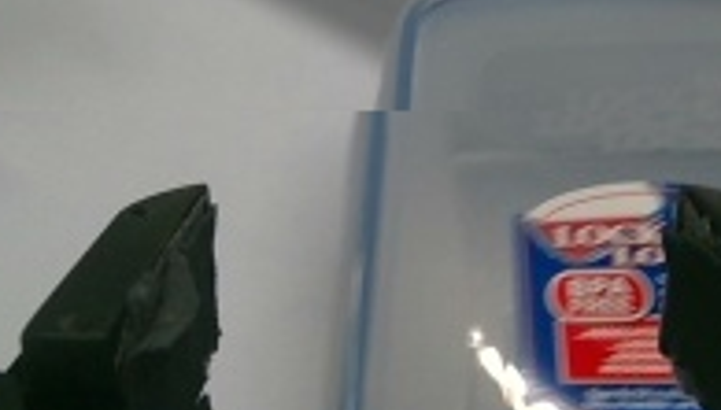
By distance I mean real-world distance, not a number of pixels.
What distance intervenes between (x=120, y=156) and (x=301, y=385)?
115mm

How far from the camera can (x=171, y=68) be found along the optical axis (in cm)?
31.5

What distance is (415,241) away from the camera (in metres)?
0.255

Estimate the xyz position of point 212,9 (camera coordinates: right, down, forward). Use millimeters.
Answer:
(-61, -81, 331)

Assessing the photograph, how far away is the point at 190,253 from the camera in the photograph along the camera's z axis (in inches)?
3.50

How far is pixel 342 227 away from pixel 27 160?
12.4cm

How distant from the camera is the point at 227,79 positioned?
12.09 inches

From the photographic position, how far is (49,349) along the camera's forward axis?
2.73 inches

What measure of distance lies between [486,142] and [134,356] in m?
0.213

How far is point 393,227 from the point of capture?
25.9 centimetres

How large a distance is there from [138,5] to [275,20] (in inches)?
2.45

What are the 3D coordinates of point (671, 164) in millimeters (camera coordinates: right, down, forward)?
(100, -13, 255)

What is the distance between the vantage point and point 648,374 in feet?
0.434

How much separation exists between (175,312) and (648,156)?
0.210 meters

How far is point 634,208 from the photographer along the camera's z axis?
15.0 cm

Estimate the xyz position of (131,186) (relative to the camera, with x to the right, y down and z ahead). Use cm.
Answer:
(-8.0, -0.7, 28.4)

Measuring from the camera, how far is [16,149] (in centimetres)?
30.1

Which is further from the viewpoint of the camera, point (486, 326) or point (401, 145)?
point (401, 145)

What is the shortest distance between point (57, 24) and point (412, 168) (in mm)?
173
